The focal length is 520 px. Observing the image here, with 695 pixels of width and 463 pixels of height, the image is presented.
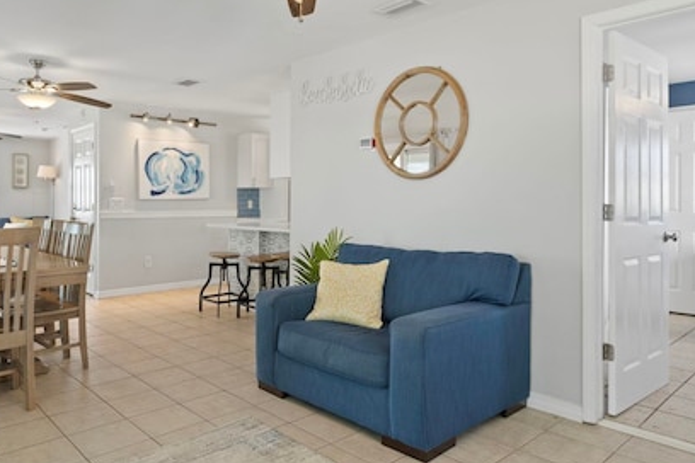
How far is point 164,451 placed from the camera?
2.53 meters

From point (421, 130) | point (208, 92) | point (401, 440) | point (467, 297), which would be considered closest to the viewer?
point (401, 440)

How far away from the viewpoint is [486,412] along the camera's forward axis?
2853 mm

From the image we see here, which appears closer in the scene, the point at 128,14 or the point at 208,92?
the point at 128,14

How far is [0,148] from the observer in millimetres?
9005

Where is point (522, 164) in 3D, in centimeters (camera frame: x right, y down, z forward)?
(103, -41, 321)

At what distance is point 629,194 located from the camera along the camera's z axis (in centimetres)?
317

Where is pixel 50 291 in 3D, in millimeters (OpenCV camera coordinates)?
(-2531, 513, 4287)

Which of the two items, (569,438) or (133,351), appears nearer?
(569,438)

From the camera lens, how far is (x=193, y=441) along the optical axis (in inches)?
104

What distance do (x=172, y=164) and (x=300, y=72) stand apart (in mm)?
3178

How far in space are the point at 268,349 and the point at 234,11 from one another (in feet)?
7.21

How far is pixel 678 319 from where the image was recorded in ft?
18.4

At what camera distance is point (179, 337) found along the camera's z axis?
15.0 feet

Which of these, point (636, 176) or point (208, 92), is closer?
point (636, 176)

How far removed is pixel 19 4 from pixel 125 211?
12.4 feet

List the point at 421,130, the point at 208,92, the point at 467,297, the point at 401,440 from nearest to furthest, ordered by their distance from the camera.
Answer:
the point at 401,440, the point at 467,297, the point at 421,130, the point at 208,92

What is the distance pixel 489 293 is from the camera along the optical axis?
10.1 feet

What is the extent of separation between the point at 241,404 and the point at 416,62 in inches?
101

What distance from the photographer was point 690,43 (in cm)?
425

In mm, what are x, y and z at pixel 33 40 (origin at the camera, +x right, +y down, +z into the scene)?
(-2409, -1466, 3769)

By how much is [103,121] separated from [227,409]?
471cm

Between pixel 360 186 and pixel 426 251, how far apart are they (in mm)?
874
